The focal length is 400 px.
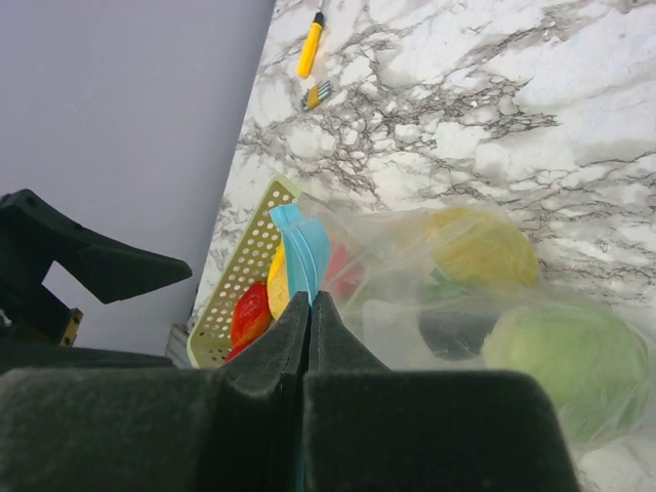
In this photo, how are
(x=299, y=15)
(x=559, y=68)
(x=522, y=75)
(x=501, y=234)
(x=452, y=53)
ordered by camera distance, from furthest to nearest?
(x=299, y=15)
(x=452, y=53)
(x=522, y=75)
(x=559, y=68)
(x=501, y=234)

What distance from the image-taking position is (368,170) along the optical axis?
50.7cm

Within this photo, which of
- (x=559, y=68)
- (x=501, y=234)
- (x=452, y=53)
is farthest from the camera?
(x=452, y=53)

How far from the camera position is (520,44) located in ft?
1.30

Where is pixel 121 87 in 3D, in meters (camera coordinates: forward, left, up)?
(0.652, 0.342, 0.263)

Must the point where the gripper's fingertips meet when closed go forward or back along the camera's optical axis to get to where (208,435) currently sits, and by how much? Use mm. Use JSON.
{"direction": "back", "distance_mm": 115}

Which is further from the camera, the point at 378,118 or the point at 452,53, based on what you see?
the point at 378,118

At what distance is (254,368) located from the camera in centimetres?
8.1

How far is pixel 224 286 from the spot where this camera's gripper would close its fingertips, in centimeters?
44.1

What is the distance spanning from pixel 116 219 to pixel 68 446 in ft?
2.44

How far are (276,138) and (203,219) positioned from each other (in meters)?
0.24

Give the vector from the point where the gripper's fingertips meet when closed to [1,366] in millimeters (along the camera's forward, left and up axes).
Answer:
(43, 153, -37)

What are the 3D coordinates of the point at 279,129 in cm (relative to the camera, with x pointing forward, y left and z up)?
(66.0, 8.4, 19.4)

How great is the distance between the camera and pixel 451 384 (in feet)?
0.12

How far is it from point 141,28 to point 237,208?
33.1 cm

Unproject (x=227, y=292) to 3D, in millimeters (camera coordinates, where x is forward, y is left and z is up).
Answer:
(569, 146, -63)

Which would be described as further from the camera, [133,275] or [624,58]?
[624,58]

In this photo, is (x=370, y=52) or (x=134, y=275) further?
(x=370, y=52)

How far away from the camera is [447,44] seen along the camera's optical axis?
456 millimetres

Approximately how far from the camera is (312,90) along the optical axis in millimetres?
606

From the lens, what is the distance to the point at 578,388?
26.0cm

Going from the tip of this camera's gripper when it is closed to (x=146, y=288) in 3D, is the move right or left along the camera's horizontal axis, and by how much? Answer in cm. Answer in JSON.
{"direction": "left", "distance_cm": 13.4}

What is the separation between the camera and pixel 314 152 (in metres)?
0.59

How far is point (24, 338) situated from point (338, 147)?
1.365 ft

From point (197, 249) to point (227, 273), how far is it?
0.908ft

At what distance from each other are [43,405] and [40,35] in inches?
29.06

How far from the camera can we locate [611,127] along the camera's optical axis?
12.92 inches
